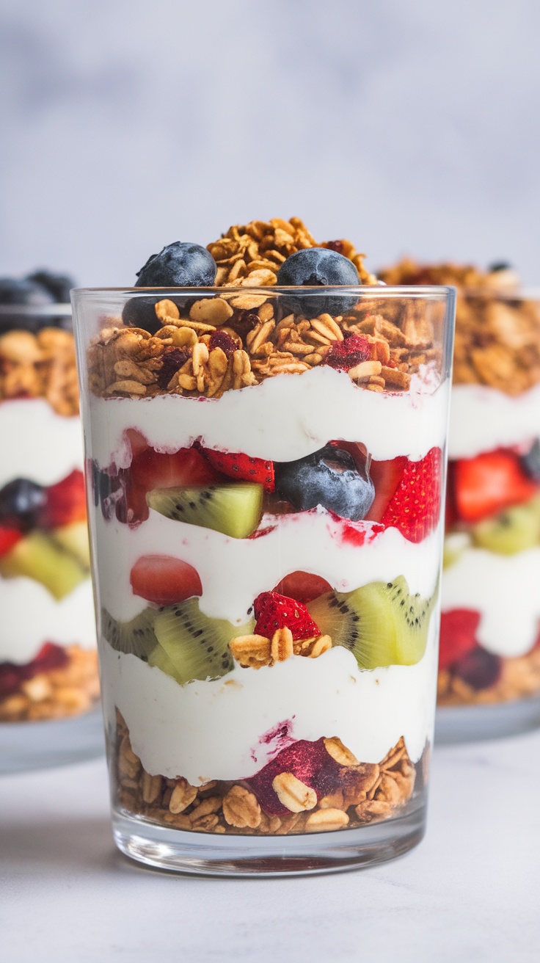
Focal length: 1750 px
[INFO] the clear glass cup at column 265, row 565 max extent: 119 mm
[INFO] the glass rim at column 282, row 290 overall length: 78 mm
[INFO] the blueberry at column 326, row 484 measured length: 20 mm
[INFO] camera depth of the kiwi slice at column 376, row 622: 358 mm
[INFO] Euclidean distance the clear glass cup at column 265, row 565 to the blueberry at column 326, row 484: 21 mm
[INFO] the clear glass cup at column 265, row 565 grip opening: 70 mm
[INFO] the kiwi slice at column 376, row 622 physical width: 24 mm
